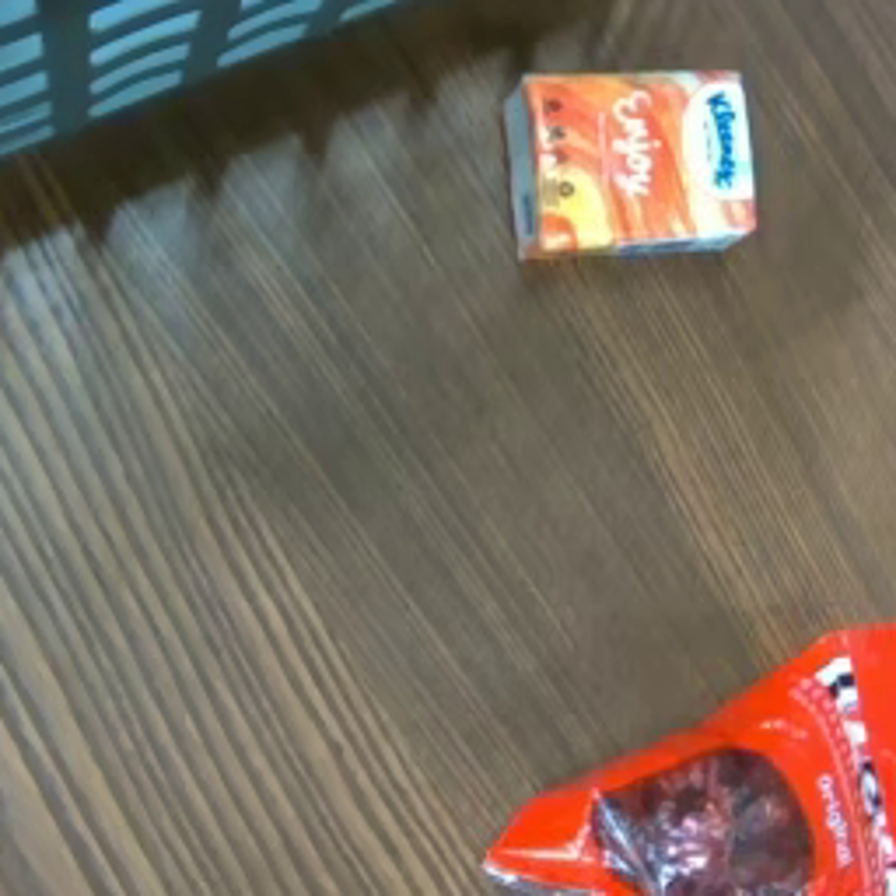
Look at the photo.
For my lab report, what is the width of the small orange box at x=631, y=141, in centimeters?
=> About 5.2 centimeters
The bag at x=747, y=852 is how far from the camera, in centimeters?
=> About 34.0 centimeters
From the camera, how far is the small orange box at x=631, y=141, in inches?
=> About 13.6 inches
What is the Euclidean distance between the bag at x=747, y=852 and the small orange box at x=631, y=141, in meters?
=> About 0.218 meters
